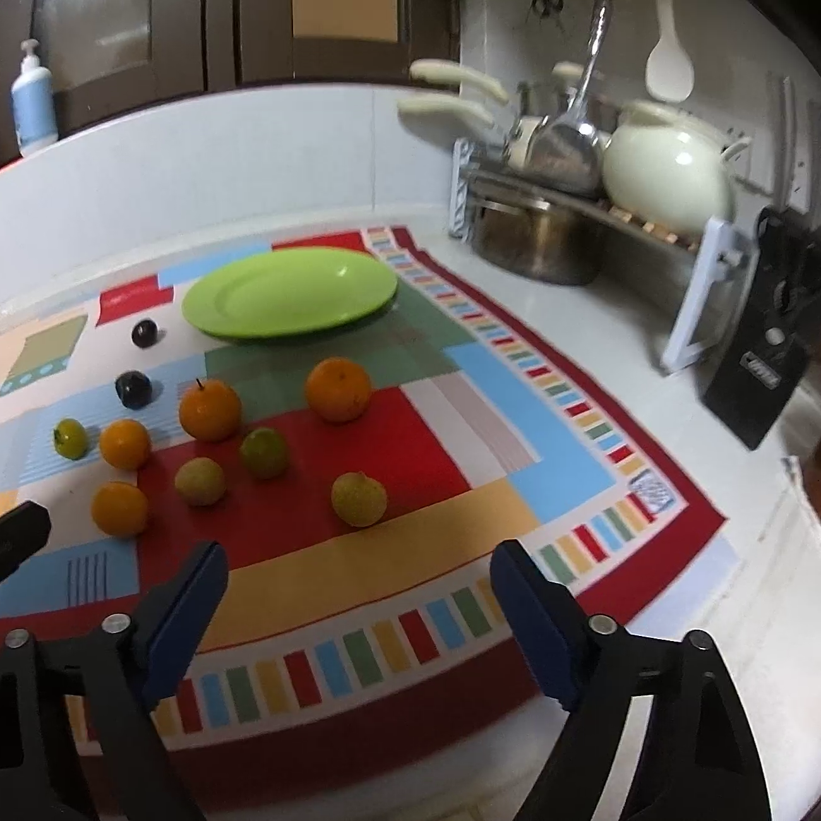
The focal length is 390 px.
object width the yellow-green fruit (centimetres): 2.8
the yellow-green fruit depth value (centimetres): 18.3
estimated depth of the worktop (centimetres): 34.9
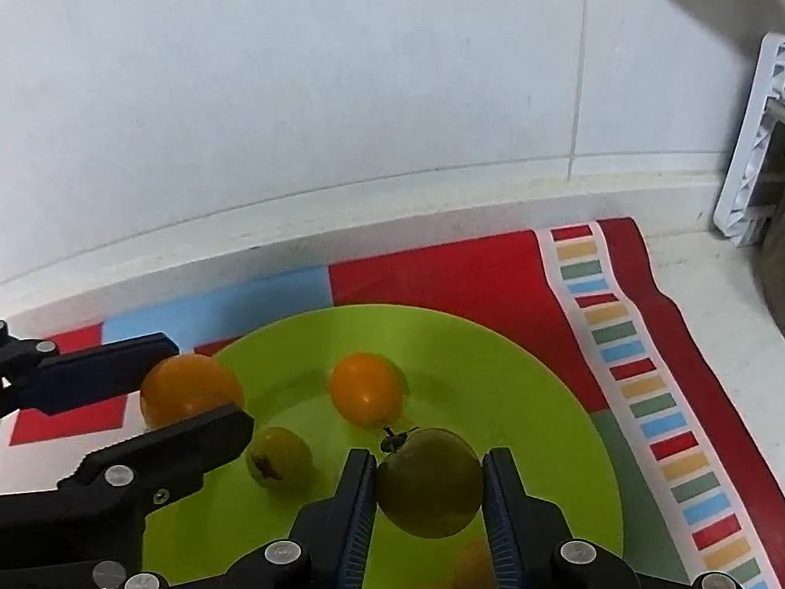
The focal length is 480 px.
object width the green fruit (centimetres): 2.6
the green fruit depth value (centimetres): 10.8
